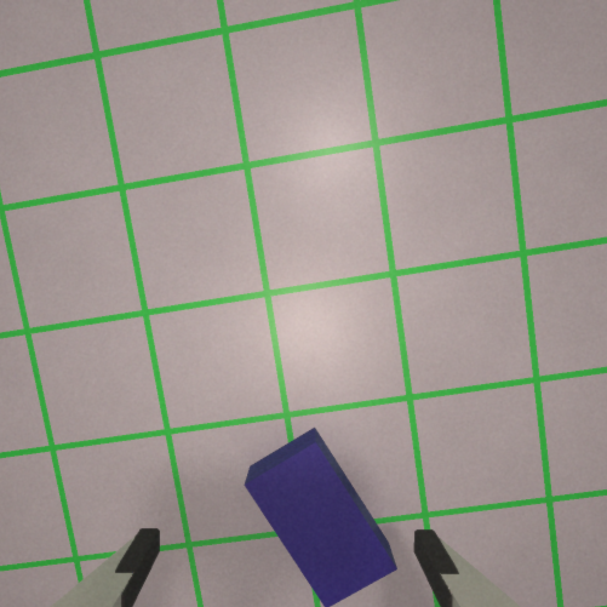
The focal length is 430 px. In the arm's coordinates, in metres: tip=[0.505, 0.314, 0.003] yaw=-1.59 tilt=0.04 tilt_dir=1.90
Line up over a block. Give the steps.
Block: at (320, 519)
Spot straight below the gripper: (290, 490)
Offset right in the picture ≈ 0.012 m
Offset up in the picture ≈ -0.012 m
Picture right, in the arm's axes = (cos(yaw), sin(yaw)) = (cos(-1.59), sin(-1.59)) = (-0.019, -1.000)
Picture up, in the arm's axes = (-sin(yaw), cos(yaw)) = (1.000, -0.019)
Move = offset right × picture right + offset up × picture up = 0.012 × (-0.019, -1.000) + (-0.012) × (1.000, -0.019) = (-0.012, -0.012) m
Target = tip + move = (0.505, 0.314) + (-0.012, -0.012) = (0.493, 0.302) m
Distance to move = √((-0.012)² + (-0.012)²) = 0.017 m
Lined up to begin with (within 0.02 m)? 0.017 < 0.02, so yes
